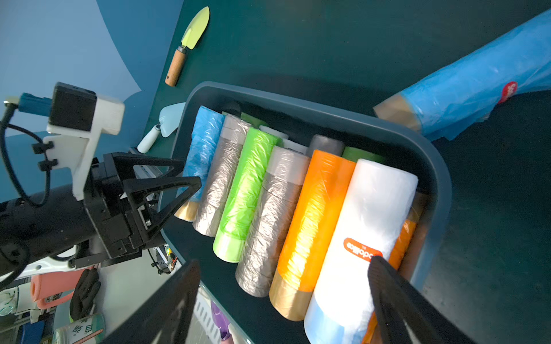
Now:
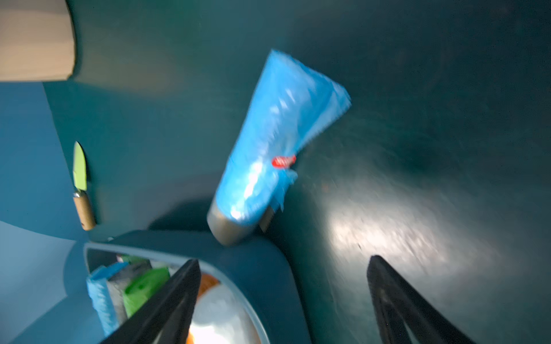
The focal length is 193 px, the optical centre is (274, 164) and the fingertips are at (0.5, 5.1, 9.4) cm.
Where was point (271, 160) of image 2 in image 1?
[507, 82]
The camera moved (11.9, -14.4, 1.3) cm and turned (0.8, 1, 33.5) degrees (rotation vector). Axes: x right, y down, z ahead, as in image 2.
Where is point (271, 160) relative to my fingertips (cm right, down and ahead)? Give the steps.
Same point in image 1: (507, 82)
Lens distortion: small
With the camera's turn undone = (507, 82) rotated by (-0.8, -1, -33.5) degrees = (417, -24)
Shift in y = -24 − 160 = -184 px
Pixels from centre = -24 − 164 = -188 px
Depth = (focal length × move down − pixels from centre × move ahead) / shift = (193 × (-14.4) − (-188) × 1.3) / (-184) = (-2779.2 − (-244.4)) / (-184) = -2534.8 / (-184) = 13.8 cm
Right of the camera = (x − centre x) × depth / focal length = (271 − 274) × 13.8 / 193 = -0.2 cm
Down from the camera = (y − centre y) × depth / focal length = (160 − 164) × 13.8 / 193 = -0.3 cm
Offset = (right, down, depth) − fingertips = (-0.2, -0.3, 13.8) − (0.5, 5.1, 9.4) = (-0.7, -5.4, 4.4) cm
Between the fingers? no
